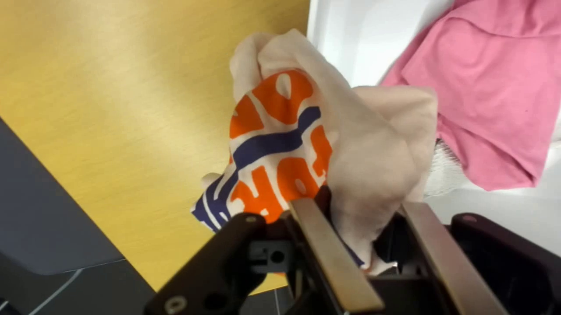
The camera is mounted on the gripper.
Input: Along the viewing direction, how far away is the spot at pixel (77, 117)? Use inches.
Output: 18.9 inches.
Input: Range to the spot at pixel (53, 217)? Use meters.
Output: 0.902 meters.
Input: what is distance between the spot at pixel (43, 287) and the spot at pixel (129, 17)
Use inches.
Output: 54.3 inches.
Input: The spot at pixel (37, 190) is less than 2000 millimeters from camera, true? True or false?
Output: True.
